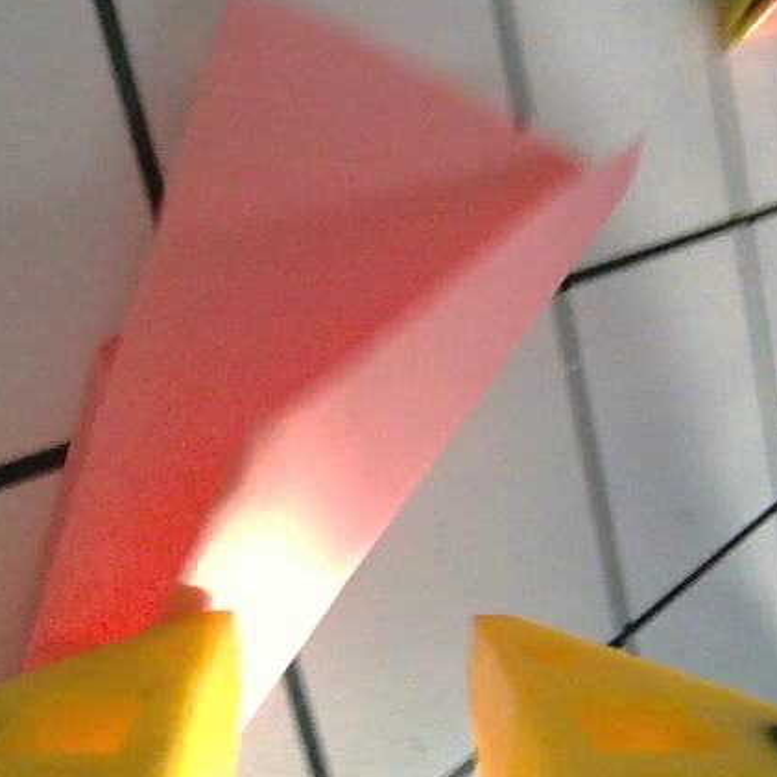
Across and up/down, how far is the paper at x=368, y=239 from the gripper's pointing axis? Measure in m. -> right by 0.004, then up by 0.032
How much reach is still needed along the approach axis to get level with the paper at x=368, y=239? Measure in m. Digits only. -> 0.079
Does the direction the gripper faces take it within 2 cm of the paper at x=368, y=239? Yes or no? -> no
